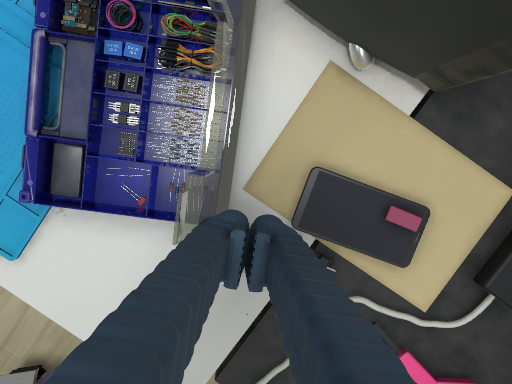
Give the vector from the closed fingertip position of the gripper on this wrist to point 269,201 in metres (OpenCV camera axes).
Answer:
(0.022, -0.028, 0.214)

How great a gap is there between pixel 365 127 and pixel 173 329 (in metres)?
0.424

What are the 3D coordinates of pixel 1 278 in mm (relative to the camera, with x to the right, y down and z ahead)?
(-304, 103, 522)

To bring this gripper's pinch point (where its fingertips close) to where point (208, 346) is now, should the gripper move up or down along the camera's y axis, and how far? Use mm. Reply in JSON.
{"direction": "down", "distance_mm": 151}

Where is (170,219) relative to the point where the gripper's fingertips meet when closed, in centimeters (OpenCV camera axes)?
(-8.6, -0.9, 17.0)

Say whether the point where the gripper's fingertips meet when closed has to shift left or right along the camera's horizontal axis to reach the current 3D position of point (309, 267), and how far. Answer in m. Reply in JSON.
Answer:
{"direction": "right", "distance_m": 0.032}

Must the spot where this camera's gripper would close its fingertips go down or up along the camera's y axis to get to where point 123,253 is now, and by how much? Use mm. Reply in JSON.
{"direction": "down", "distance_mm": 35}

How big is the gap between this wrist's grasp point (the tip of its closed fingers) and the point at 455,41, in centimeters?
22.9

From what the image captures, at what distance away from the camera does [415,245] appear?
20.16 inches

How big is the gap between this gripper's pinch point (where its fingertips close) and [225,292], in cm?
24.5

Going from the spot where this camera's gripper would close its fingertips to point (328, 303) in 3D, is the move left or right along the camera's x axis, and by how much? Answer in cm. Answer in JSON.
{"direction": "right", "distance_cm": 3.3}

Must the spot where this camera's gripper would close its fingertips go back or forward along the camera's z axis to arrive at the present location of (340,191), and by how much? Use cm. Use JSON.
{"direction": "forward", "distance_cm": 20.3}

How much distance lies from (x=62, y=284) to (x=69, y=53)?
0.877 feet

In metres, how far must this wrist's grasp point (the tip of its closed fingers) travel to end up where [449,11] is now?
0.216

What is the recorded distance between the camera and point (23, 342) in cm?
130.8

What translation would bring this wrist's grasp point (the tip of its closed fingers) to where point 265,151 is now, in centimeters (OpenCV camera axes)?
(1.7, -8.6, 21.1)

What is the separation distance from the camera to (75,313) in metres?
0.528

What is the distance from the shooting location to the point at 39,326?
1303mm

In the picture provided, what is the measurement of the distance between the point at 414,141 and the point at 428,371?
11.26 inches

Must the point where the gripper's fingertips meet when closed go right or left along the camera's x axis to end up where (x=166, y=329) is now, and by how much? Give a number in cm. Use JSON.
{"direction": "left", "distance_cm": 1.9}
